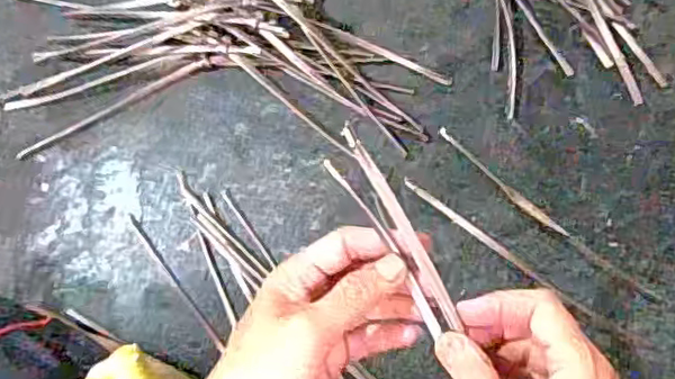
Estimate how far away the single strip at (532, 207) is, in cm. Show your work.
Opposite edges: (437, 133), (650, 302)
Actual size ≈ 23.5 cm
Apparent size = sqrt((650 - 437)^2 + (302 - 133)^2) = 272 px
Focal length ≈ 690 px
Depth = focal length * actual size / apparent size = 690 * 23.5 / 272 = 59.6 cm
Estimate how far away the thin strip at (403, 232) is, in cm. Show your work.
Opposite edges: (345, 124), (448, 331)
Actual size ≈ 12.4 cm
Apparent size = sqrt((448 - 345)^2 + (331 - 124)^2) = 231 px
Depth = focal length * actual size / apparent size = 690 * 12.4 / 231 = 37.0 cm
